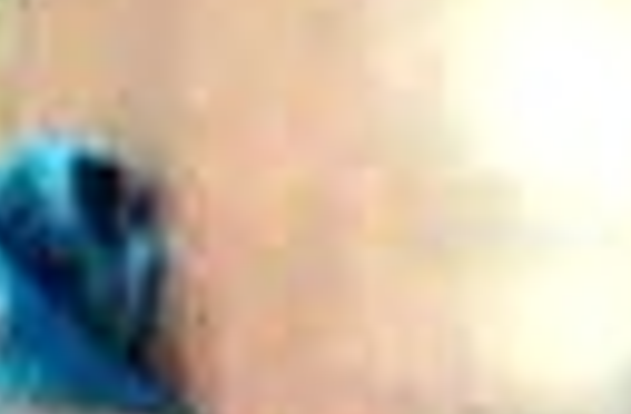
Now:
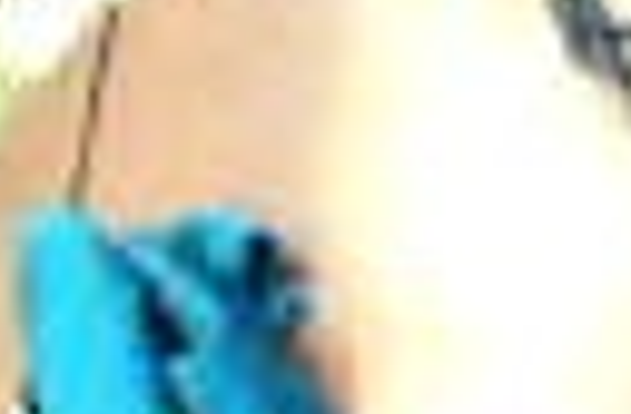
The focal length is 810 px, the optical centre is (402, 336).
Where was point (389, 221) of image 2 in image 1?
[275, 96]
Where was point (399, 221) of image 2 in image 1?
[286, 94]
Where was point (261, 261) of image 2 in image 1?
[127, 182]
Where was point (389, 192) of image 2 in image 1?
[274, 50]
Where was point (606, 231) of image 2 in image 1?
[600, 63]
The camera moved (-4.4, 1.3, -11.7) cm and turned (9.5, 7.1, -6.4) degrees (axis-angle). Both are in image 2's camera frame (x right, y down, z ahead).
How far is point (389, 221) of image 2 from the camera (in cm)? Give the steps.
Match in image 1: (275, 96)
Lens distortion: too large to triangulate
Estimated depth ≈ 30.7 cm
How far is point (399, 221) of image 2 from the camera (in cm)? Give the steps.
Match in image 1: (286, 94)
Lens distortion: too large to triangulate
Estimated depth ≈ 30.3 cm
